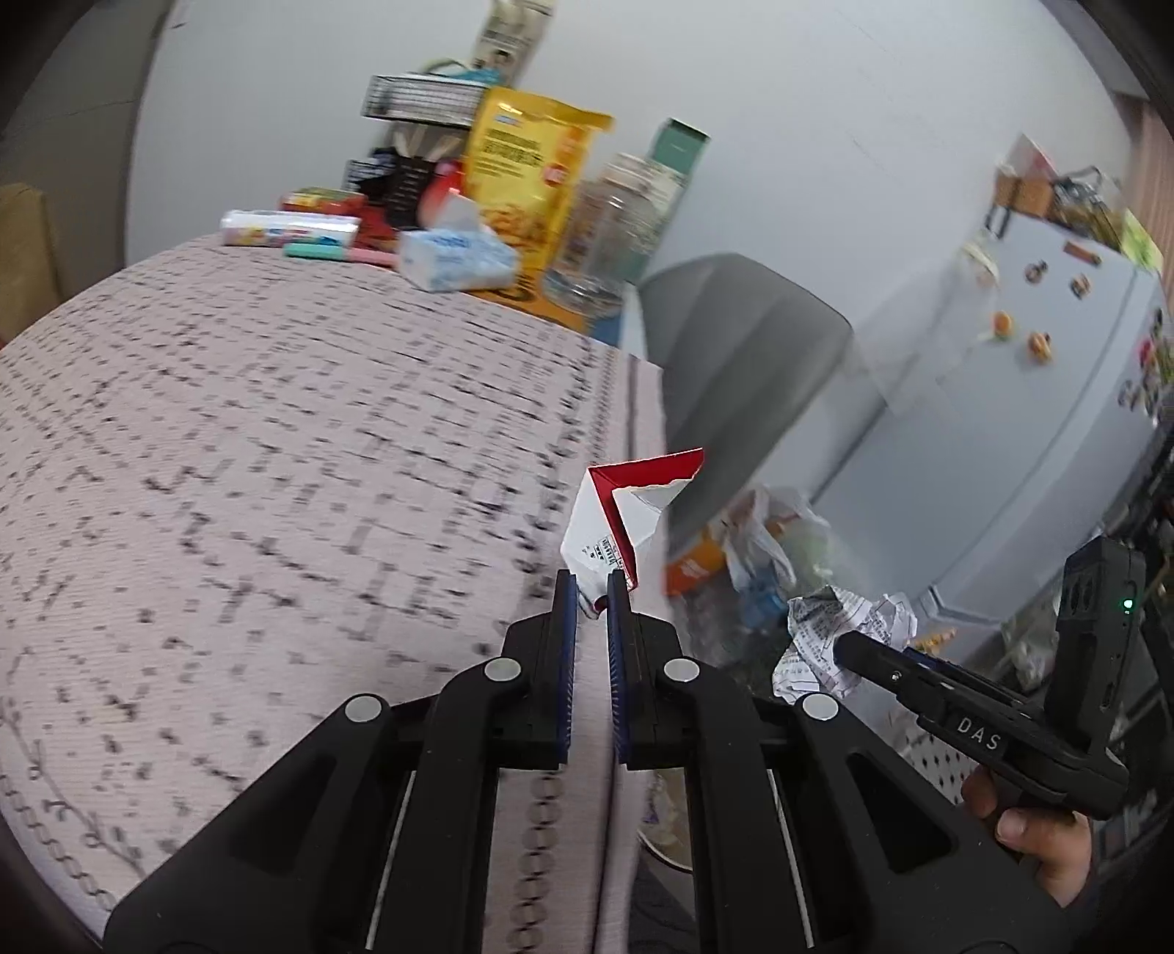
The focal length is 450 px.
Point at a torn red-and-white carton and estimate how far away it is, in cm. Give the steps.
Position in the image: (621, 501)
Opposite edges: (577, 493), (653, 534)
Size in the image = √((653 - 577)² + (534 - 493)²) = 86 px
True size ≈ 3.1 cm
Distance = focal length · true size / size in the image = 450 · 3.1 / 86 = 16.2 cm
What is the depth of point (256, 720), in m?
0.123
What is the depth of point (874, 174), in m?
0.692
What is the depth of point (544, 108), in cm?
51.1
